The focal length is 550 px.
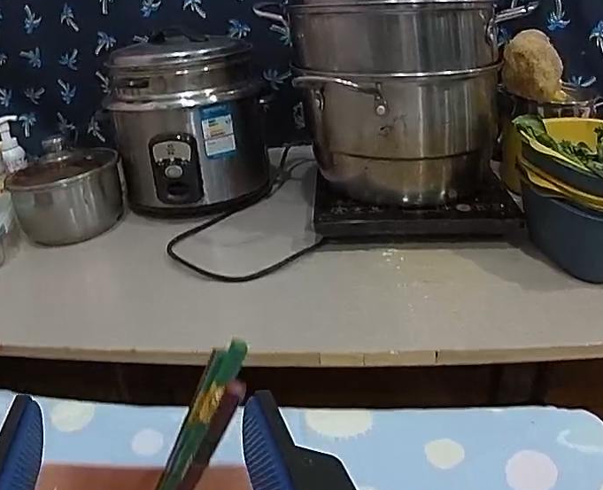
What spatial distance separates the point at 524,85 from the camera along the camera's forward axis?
2.434 ft

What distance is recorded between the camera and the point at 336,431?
18.31 inches

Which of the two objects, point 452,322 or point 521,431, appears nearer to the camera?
point 521,431

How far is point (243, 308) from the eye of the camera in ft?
1.973

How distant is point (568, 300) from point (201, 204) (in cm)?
52.7

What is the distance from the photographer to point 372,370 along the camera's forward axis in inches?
21.18

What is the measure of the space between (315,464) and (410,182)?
0.612 m

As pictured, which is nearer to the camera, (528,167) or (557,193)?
(557,193)

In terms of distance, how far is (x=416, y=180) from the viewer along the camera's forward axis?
0.680 m

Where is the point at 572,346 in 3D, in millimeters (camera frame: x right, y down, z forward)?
(284, 95, 508)

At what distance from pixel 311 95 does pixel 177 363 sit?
14.80 inches

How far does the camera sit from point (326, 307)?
595 millimetres

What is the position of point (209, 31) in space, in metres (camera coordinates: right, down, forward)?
(-0.153, -0.398, 0.961)

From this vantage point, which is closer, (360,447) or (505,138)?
(360,447)

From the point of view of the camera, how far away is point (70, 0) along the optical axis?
0.935 metres

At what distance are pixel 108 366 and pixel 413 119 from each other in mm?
449

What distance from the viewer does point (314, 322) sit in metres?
0.569
